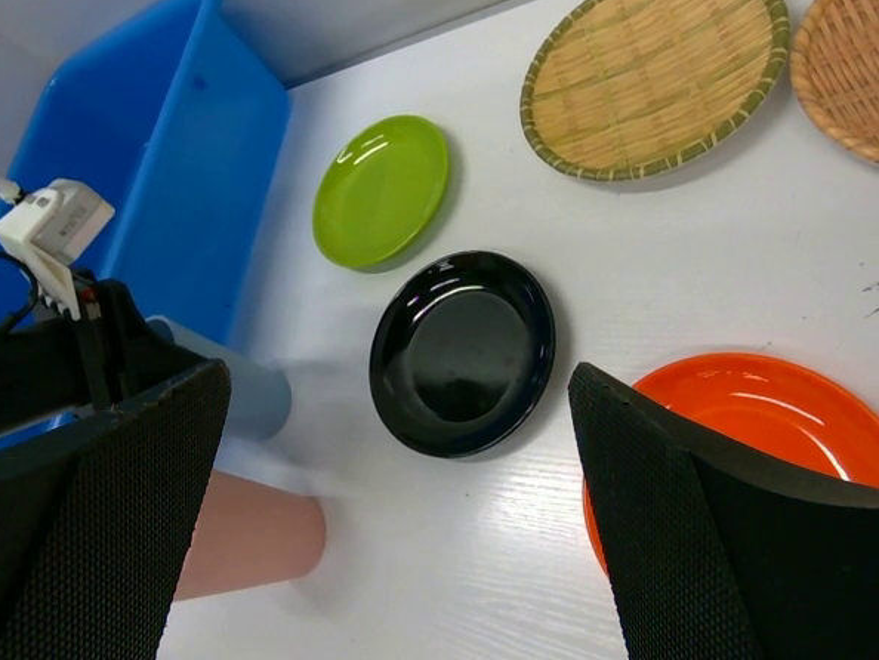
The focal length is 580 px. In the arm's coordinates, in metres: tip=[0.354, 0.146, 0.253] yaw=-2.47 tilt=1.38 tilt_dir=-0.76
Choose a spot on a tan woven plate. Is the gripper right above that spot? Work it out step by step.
Tan woven plate: pixel (836, 56)
Going straight down, the gripper lands at: (653, 493)
Gap right in the image ≈ 0.148 m
Gap up in the image ≈ 0.228 m
Image right, in the arm's axes = (cos(yaw), sin(yaw)) = (cos(-2.47), sin(-2.47)) = (-0.783, -0.622)
Image up, in the arm's axes = (-sin(yaw), cos(yaw)) = (0.622, -0.783)
Move = gap right * image right + gap up * image up = 0.148 * (-0.783, -0.622) + 0.228 * (0.622, -0.783) = (0.026, -0.271) m
Goal = tip + move = (0.354, 0.146) + (0.026, -0.271) = (0.380, -0.125) m
Length of the move = sqrt(0.026^2 + (-0.271)^2) = 0.272 m
Lined up (within 0.02 m)? 0.272 >= 0.02, so no
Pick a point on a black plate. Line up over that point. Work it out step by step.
Black plate: pixel (463, 341)
Going straight down, the gripper lands at: (653, 493)
Gap right in the image ≈ -0.113 m
Gap up in the image ≈ 0.114 m
Image right, in the arm's axes = (cos(yaw), sin(yaw)) = (cos(-2.47), sin(-2.47)) = (-0.783, -0.622)
Image up, in the arm's axes = (-sin(yaw), cos(yaw)) = (0.622, -0.783)
Move = gap right * image right + gap up * image up = -0.113 * (-0.783, -0.622) + 0.114 * (0.622, -0.783) = (0.159, -0.019) m
Goal = tip + move = (0.354, 0.146) + (0.159, -0.019) = (0.513, 0.127) m
Length of the move = sqrt(0.159^2 + (-0.019)^2) = 0.160 m
Lined up to begin with (within 0.02 m)? 0.160 >= 0.02, so no
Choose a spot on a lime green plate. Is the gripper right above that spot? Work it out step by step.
Lime green plate: pixel (382, 190)
Going straight down, the gripper lands at: (653, 493)
Gap right in the image ≈ -0.189 m
Gap up in the image ≈ 0.277 m
Image right, in the arm's axes = (cos(yaw), sin(yaw)) = (cos(-2.47), sin(-2.47)) = (-0.783, -0.622)
Image up, in the arm's axes = (-sin(yaw), cos(yaw)) = (0.622, -0.783)
Move = gap right * image right + gap up * image up = -0.189 * (-0.783, -0.622) + 0.277 * (0.622, -0.783) = (0.320, -0.099) m
Goal = tip + move = (0.354, 0.146) + (0.320, -0.099) = (0.674, 0.047) m
Length of the move = sqrt(0.320^2 + (-0.099)^2) = 0.335 m
Lined up (within 0.02 m)? 0.335 >= 0.02, so no
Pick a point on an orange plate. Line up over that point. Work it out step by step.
Orange plate: pixel (767, 401)
Going straight down, the gripper lands at: (653, 493)
Gap right in the image ≈ 0.067 m
Gap up in the image ≈ 0.040 m
Image right, in the arm's axes = (cos(yaw), sin(yaw)) = (cos(-2.47), sin(-2.47)) = (-0.783, -0.622)
Image up, in the arm's axes = (-sin(yaw), cos(yaw)) = (0.622, -0.783)
Move = gap right * image right + gap up * image up = 0.067 * (-0.783, -0.622) + 0.040 * (0.622, -0.783) = (-0.028, -0.073) m
Goal = tip + move = (0.354, 0.146) + (-0.028, -0.073) = (0.326, 0.073) m
Length of the move = sqrt((-0.028)^2 + (-0.073)^2) = 0.078 m
Lined up to begin with (within 0.02 m)? 0.078 >= 0.02, so no
